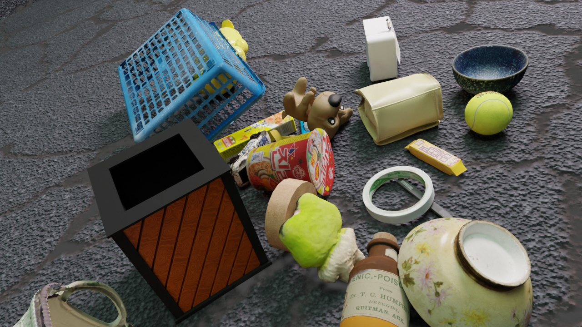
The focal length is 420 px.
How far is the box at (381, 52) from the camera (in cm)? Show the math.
Endpoints: (378, 17), (387, 79)
Real span ≈ 12.3 cm
Apparent span = √((387 − 378)² + (79 − 17)²) = 63 px
Distance from the camera = focal length × real span / apparent span = 420 × 12.3 / 63 = 82.0 cm
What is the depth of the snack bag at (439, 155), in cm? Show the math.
Endpoints: (410, 142), (464, 172)
Real span ≈ 9.0 cm
Apparent span = √((464 − 410)² + (172 − 142)²) = 62 px
Distance from the camera = focal length × real span / apparent span = 420 × 9.0 / 62 = 61.0 cm
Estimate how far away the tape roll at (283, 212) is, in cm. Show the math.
Endpoints: (305, 180), (271, 245)
Real span ≈ 9.6 cm
Apparent span = √((305 − 271)² + (245 − 180)²) = 73 px
Distance from the camera = focal length × real span / apparent span = 420 × 9.6 / 73 = 55.2 cm
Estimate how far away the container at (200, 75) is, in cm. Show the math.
Endpoints: (132, 137), (233, 48)
Real span ≈ 26.7 cm
Apparent span = √((233 − 132)² + (137 − 48)²) = 135 px
Distance from the camera = focal length × real span / apparent span = 420 × 26.7 / 135 = 83.1 cm
